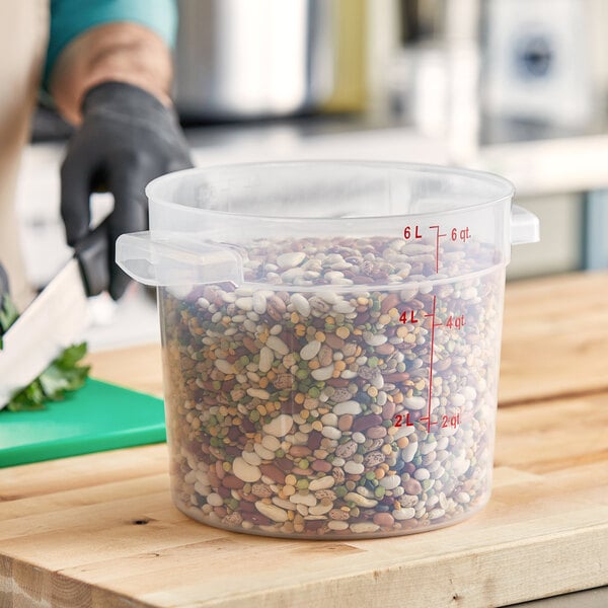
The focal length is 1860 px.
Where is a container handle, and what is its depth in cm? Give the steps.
Location: (176, 259)
Opposite edges: (117, 252), (242, 269)
Size in pixels = √((242 − 117)² + (269 − 252)²) = 126 px
Physical size ≈ 7.5 cm
Depth = focal length × physical size ÷ size in pixels = 1860 × 7.5 ÷ 126 = 110.7 cm
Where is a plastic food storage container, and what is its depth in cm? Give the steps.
Location: (329, 342)
Opposite edges: (317, 162), (342, 536)
Size in pixels = √((342 − 317)² + (536 − 162)²) = 375 px
Physical size ≈ 22.0 cm
Depth = focal length × physical size ÷ size in pixels = 1860 × 22.0 ÷ 375 = 109.1 cm
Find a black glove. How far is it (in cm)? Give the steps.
Location: (118, 165)
Opposite edges: (87, 283), (136, 86)
Size in pixels = √((136 − 87)² + (283 − 86)²) = 203 px
Physical size ≈ 16.5 cm
Depth = focal length × physical size ÷ size in pixels = 1860 × 16.5 ÷ 203 = 151.2 cm
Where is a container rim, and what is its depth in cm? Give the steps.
Location: (336, 162)
Opposite edges: (145, 190), (510, 183)
Size in pixels = √((510 − 145)² + (190 − 183)²) = 365 px
Physical size ≈ 22.8 cm
Depth = focal length × physical size ÷ size in pixels = 1860 × 22.8 ÷ 365 = 116.2 cm
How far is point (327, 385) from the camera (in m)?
1.07
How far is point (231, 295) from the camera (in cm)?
108.5
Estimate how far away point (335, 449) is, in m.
1.08
